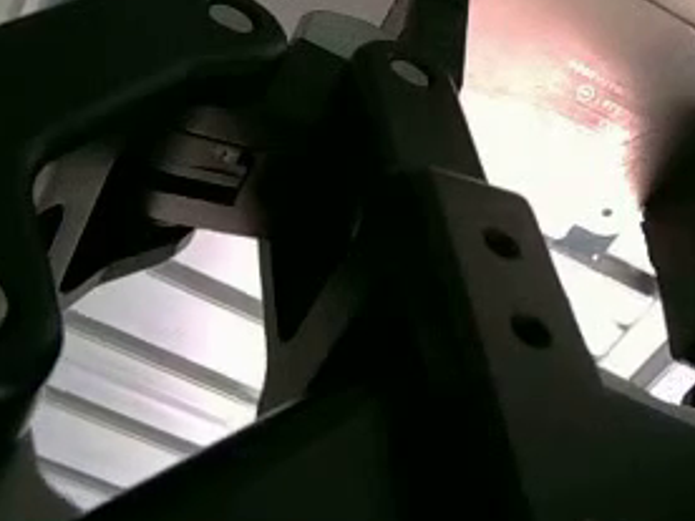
How far apart are the spot at x=21, y=157 and the spot at x=638, y=127 in real space, point to point, in centimetres? Close to 9.2cm.
Tell me the distance between the spot at x=575, y=86 and the spot at x=74, y=99. (in centimetres) Around 7.6cm, point to point.
How far from the camera would you say the spot at x=638, y=127 is, in centimetres? 14.3cm from the camera.
distance from camera to the spot at x=74, y=99, in centimetres? Depth: 9.0cm.
Find the depth of the spot at x=575, y=86. (in centimetres) 14.1cm.
